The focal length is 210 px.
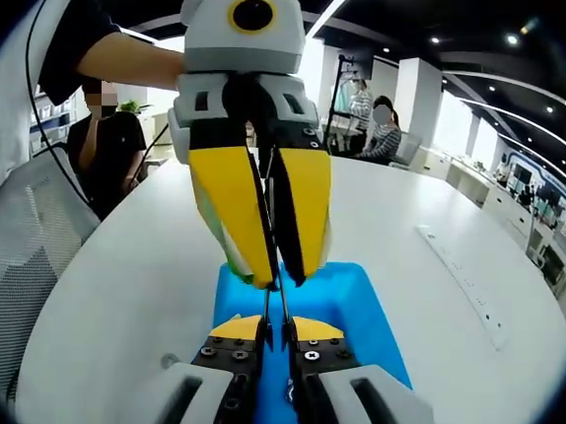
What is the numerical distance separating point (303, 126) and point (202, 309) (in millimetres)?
175

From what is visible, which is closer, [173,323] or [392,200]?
[173,323]

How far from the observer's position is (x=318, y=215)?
0.220 feet

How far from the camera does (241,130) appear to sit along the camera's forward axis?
8.0cm

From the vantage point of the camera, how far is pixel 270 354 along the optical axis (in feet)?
0.460

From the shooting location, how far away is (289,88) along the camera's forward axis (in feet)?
0.369

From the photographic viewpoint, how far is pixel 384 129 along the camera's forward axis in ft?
5.908

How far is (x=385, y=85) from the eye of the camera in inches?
133.15

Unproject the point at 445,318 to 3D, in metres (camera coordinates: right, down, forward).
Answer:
(0.203, 0.127, 0.174)

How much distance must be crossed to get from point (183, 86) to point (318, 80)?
13.962 ft

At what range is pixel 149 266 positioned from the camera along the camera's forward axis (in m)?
0.201

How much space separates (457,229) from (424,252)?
0.219m

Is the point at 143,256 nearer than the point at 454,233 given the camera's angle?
Yes

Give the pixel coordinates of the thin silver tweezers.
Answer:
(282, 292)

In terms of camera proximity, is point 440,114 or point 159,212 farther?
point 440,114

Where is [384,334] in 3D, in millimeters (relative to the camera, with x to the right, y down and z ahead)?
(75, 88, 120)

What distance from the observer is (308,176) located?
0.075m

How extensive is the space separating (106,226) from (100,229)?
1.2 centimetres
